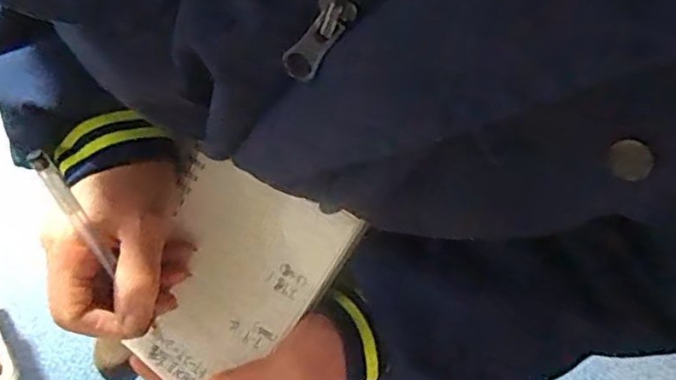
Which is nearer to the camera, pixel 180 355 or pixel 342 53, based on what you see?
pixel 342 53

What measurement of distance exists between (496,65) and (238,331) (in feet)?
0.814

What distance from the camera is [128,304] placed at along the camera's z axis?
1.028ft

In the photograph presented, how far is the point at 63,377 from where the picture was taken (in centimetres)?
118.3

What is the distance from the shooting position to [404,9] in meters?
0.169

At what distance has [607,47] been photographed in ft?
0.517

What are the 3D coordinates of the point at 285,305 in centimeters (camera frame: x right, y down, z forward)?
(-3.2, 6.7, 36.0)

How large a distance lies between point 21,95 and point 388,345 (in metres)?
0.241

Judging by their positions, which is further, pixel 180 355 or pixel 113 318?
pixel 180 355

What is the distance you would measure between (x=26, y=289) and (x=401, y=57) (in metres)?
1.284

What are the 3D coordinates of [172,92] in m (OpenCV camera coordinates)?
(-0.065, -0.038, 0.237)

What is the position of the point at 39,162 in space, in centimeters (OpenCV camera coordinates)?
(-14.2, -1.3, 27.9)

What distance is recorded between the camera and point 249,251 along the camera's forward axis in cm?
37.1

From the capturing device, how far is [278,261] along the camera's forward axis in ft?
1.189

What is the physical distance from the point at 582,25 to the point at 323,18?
6.5cm

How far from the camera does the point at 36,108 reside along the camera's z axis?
309 mm

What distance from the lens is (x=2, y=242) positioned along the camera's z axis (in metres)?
1.244

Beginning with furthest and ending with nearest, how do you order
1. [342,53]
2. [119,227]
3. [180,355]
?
[180,355] > [119,227] > [342,53]

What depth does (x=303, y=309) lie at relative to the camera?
358 mm

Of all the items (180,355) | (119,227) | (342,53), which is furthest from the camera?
(180,355)

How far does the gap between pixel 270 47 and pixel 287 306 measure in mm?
203

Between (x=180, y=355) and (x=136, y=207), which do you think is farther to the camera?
(x=180, y=355)

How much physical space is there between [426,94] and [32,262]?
129.5 cm
